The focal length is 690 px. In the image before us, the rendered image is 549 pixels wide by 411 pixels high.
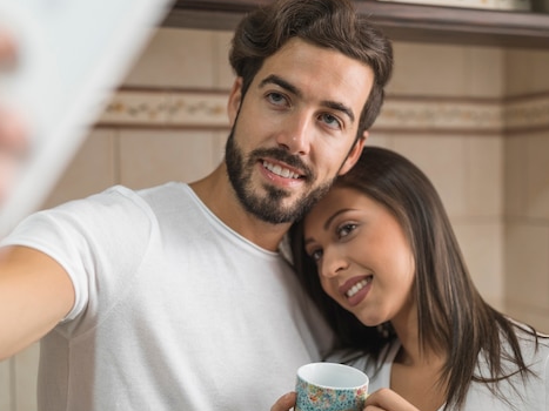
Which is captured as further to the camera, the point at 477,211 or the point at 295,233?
the point at 477,211

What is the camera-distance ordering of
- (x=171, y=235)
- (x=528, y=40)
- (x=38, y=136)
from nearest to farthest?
(x=38, y=136), (x=171, y=235), (x=528, y=40)

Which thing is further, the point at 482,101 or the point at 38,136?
the point at 482,101

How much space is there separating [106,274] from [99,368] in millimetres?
160

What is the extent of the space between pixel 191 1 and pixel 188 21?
0.36 ft

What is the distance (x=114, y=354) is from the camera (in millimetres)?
1049

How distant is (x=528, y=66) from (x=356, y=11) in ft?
3.17

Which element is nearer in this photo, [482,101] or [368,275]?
[368,275]

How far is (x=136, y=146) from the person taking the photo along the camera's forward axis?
5.62 ft

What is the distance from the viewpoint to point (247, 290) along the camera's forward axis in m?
1.19

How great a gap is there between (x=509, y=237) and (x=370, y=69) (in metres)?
1.12

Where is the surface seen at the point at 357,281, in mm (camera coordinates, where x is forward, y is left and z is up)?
(1206, -146, -133)

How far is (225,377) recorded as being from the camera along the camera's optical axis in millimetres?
1122

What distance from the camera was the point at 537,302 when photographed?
202 centimetres

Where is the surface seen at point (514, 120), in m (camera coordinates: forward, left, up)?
(2.09, -0.73, 0.26)

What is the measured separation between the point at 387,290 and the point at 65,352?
0.53 meters

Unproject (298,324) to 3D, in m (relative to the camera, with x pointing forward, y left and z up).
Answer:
(1.29, -0.04, -0.22)

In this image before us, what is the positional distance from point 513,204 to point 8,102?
78.4 inches

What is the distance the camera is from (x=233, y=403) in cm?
113

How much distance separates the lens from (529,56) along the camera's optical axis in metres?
2.03

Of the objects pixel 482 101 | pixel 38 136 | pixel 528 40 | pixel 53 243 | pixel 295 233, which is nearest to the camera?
pixel 38 136

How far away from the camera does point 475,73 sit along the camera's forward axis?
208cm

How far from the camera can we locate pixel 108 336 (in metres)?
1.04
